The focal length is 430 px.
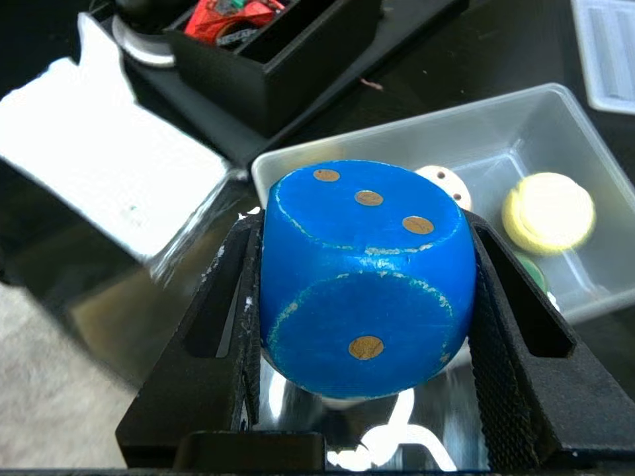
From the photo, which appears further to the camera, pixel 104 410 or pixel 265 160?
pixel 104 410

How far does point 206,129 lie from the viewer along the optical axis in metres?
0.400

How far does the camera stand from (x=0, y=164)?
386mm

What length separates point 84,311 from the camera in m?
0.354

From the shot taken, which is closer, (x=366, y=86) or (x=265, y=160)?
(x=265, y=160)

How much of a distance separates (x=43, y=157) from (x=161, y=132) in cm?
9.9

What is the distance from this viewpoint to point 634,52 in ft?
1.582

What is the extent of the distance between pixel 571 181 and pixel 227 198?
0.286m

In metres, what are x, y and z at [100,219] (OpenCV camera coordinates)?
(-0.179, -0.015, 0.359)

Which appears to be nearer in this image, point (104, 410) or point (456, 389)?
point (456, 389)

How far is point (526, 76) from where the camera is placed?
46.6 centimetres

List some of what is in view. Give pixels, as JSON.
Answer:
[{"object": "clear box", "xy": [480, 145]}, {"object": "blue die", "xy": [366, 277]}]

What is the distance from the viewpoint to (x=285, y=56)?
34.7 centimetres

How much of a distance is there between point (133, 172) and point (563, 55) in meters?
0.461

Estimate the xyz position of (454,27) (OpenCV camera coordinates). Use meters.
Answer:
(0.153, -0.236, 0.490)

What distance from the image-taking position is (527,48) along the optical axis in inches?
18.92

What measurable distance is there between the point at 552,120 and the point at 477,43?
0.554 feet

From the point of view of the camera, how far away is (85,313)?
0.353 metres
